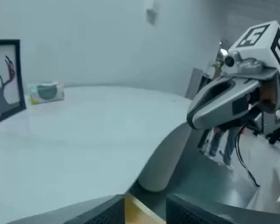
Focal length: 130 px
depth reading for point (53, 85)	40.7 centimeters
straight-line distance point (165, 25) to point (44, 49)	89.5 centimeters
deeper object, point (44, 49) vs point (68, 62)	Point (68, 62)
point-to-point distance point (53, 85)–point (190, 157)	164.4 centimeters
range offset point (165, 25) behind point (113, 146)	71.0 centimeters
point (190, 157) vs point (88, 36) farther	Point (190, 157)
